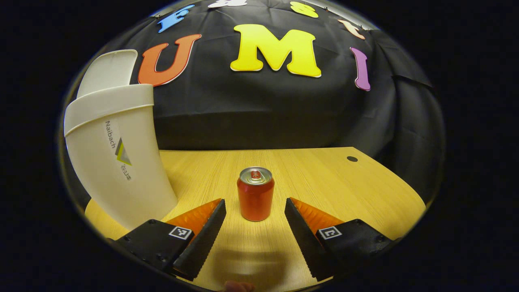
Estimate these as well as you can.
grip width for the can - 2 inches.
